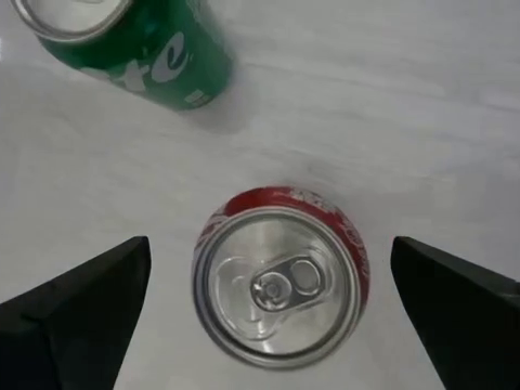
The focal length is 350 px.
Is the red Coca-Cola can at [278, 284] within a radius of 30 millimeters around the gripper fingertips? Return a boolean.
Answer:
True
